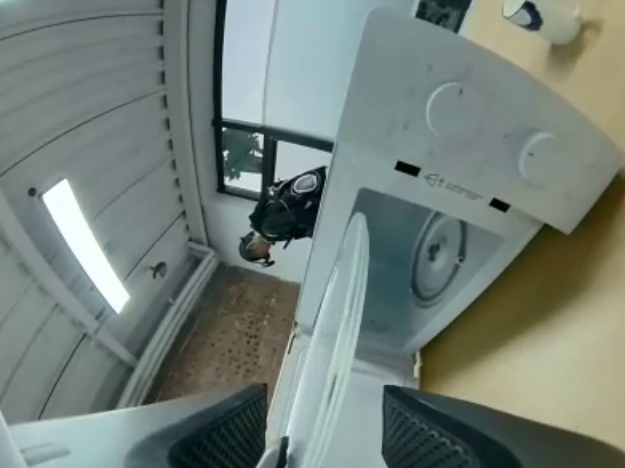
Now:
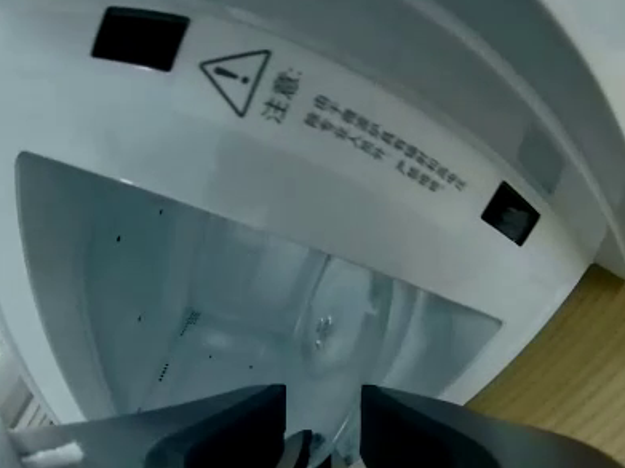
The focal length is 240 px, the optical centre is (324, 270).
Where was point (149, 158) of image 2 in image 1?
[407, 194]
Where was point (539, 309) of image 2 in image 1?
[514, 230]
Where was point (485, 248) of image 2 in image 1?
[486, 211]
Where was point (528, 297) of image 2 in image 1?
[507, 226]
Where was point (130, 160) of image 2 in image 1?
[402, 194]
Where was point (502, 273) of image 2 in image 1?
[493, 218]
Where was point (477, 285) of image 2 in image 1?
[485, 221]
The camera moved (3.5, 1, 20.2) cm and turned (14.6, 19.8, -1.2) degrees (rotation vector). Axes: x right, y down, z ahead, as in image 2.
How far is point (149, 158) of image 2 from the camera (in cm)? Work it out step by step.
In image 1: (407, 194)
Lens distortion: too large to triangulate
Estimated depth ≈ 4.0 cm
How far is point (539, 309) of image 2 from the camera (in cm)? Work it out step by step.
In image 1: (514, 230)
Lens distortion: too large to triangulate
Estimated depth ≈ 7.3 cm
